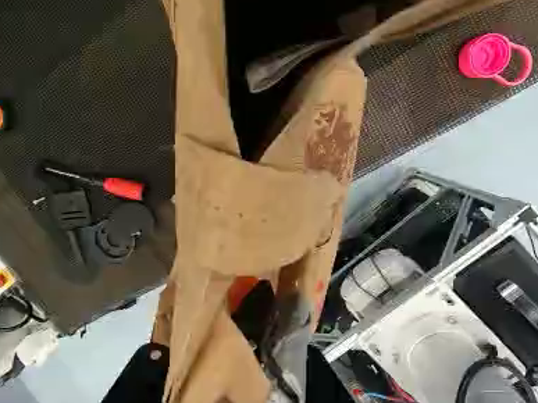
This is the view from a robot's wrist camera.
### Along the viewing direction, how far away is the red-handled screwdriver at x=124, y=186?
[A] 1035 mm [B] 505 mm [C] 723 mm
B

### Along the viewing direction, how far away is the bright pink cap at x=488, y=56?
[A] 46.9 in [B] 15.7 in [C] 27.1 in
B

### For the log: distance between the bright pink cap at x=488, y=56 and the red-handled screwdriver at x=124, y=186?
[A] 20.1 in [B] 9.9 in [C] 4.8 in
A

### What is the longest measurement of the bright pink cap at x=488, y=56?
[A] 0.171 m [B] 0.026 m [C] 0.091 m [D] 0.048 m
C

